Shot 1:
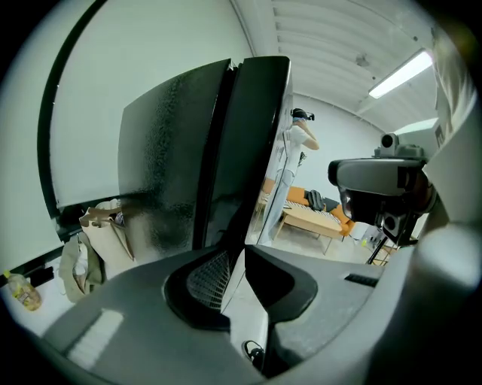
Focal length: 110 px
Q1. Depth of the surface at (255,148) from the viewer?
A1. roughly 0.3 ft

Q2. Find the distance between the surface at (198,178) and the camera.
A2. roughly 0.3 ft

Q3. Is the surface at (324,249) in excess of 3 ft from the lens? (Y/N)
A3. Y

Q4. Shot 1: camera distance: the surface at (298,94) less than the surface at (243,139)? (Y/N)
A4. N

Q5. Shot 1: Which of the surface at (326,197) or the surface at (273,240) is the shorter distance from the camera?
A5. the surface at (273,240)

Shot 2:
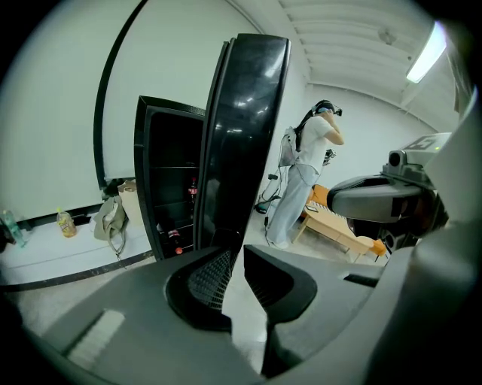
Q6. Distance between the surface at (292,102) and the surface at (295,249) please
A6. roughly 7.3 ft

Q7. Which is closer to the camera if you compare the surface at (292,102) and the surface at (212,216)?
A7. the surface at (212,216)

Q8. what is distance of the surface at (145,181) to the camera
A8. roughly 0.8 ft

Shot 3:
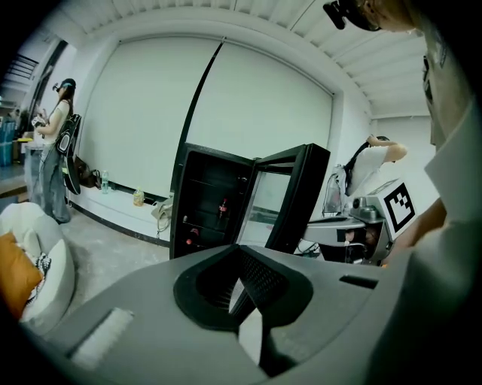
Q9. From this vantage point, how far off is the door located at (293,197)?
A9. roughly 0.5 ft

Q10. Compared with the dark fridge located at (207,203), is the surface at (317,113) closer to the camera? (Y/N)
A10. N

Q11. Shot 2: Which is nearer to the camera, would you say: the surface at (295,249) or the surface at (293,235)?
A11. the surface at (295,249)

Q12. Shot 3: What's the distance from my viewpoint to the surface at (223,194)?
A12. roughly 2.7 ft

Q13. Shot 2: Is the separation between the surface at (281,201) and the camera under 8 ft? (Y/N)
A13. Y

